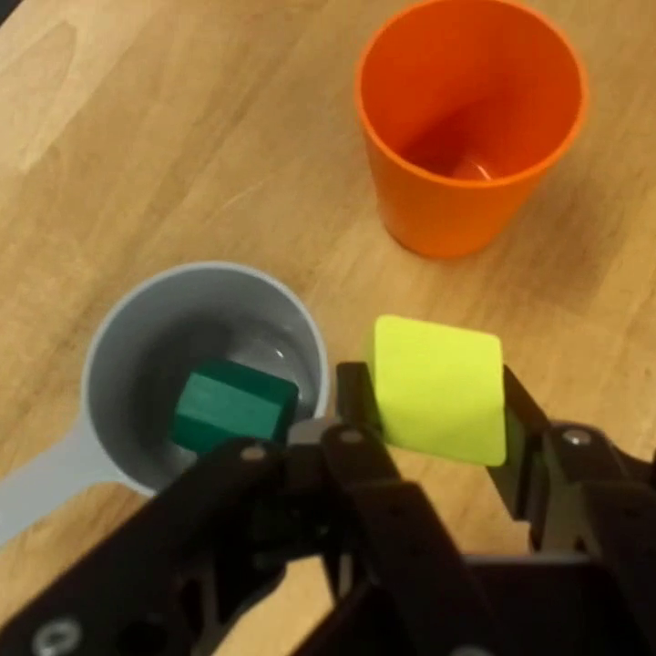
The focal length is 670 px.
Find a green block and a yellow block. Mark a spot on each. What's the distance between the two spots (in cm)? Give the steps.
Green block: at (236, 405), depth ~ 24.4 cm
Yellow block: at (440, 391), depth ~ 15.5 cm
Difference across the image ~ 5.8 cm
Depth difference = 24.4 - 15.5 = 8.9 cm
Total distance = sqrt(difference across the image**2 + depth difference**2) = sqrt(5.8**2 + 8.9**2) = 10.6 cm
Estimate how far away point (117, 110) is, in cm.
33.7
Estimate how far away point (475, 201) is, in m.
0.226
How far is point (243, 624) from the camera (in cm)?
26.0
